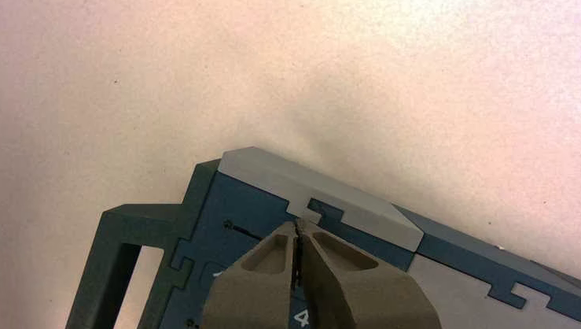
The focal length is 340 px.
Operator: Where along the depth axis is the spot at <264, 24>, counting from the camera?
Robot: The spot at <264, 24> sits about 23.9 cm away.
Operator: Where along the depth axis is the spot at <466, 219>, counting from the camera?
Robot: The spot at <466, 219> sits about 24.0 cm away.
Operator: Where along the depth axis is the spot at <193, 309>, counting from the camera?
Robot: The spot at <193, 309> sits about 16.3 cm away.
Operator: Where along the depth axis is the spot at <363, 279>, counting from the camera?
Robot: The spot at <363, 279> sits about 8.2 cm away.
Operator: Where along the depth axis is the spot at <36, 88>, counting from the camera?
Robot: The spot at <36, 88> sits about 25.1 cm away.
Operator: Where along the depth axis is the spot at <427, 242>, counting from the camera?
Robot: The spot at <427, 242> sits about 15.6 cm away.
